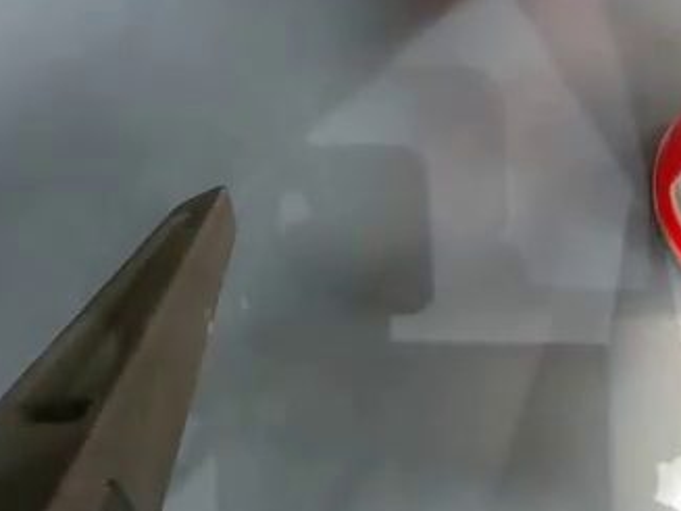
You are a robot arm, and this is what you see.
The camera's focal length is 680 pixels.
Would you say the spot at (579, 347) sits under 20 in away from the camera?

yes

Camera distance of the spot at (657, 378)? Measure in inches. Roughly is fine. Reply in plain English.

The depth of the spot at (657, 378) is 6 in.

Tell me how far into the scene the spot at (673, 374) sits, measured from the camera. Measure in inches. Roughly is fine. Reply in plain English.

The camera sees the spot at (673, 374) at a depth of 6 in.

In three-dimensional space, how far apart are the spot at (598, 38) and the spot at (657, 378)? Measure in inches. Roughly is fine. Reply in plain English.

The vector from the spot at (598, 38) to the spot at (657, 378) has a length of 4 in.

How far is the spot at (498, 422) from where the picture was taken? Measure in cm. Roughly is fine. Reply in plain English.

Measured from the camera, the spot at (498, 422) is 16 cm away.

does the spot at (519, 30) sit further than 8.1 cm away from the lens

yes

